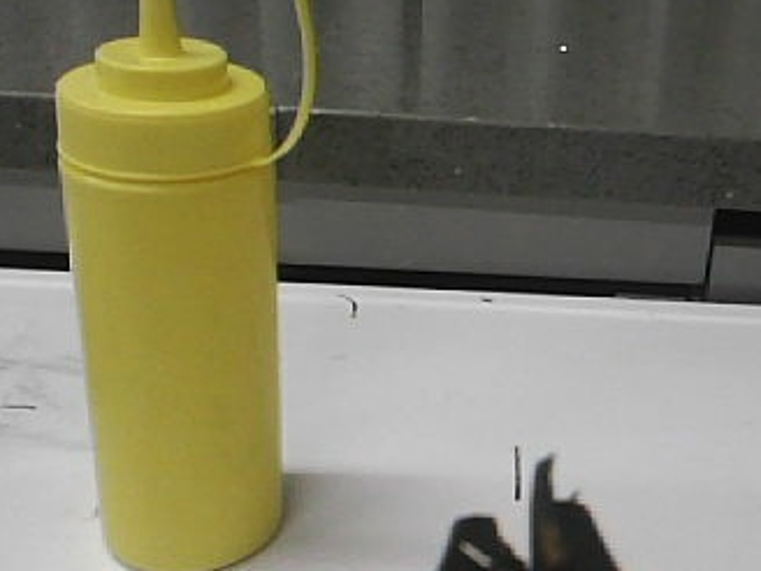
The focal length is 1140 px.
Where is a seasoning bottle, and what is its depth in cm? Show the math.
Location: (168, 152)
Opposite edges: (68, 228), (277, 228)
Apparent span = 277 − 68 = 209 px
True span ≈ 6.1 cm
Distance from the camera = focal length × true span ÷ apparent span = 1140 × 6.1 ÷ 209 = 33.3 cm
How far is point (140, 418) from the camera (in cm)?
35.9
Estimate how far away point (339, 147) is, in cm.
56.2
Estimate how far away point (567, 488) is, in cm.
44.9
